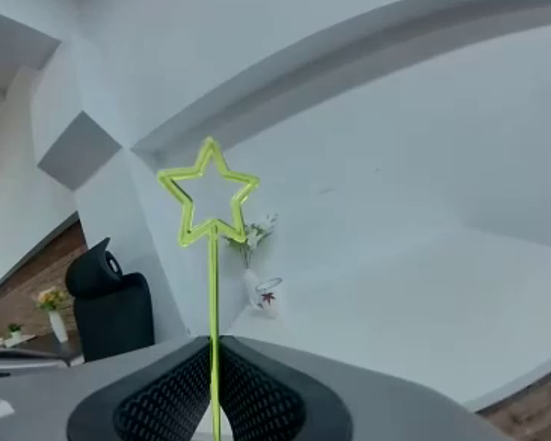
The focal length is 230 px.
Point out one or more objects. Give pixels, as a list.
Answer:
- yellow-green star stick (213, 298)

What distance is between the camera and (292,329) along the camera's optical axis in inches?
20.39

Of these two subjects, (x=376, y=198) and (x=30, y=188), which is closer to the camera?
(x=376, y=198)

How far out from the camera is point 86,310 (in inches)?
24.25

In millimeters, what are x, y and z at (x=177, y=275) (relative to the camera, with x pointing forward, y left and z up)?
(755, 348, -202)

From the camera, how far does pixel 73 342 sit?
861mm

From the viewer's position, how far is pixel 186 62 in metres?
0.675

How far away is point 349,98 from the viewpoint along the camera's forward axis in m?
0.752

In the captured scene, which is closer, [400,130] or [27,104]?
[400,130]

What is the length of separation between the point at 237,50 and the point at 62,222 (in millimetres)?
1216

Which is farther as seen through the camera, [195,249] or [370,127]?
[195,249]

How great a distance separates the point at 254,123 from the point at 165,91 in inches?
13.73

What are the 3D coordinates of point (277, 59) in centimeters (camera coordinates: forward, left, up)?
(66.4, -2.8, 51.6)

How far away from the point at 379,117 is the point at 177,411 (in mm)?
885

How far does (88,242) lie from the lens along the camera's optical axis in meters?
0.781

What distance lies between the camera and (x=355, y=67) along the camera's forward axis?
0.739 meters

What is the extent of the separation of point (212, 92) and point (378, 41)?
634 mm

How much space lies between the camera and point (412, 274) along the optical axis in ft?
1.879
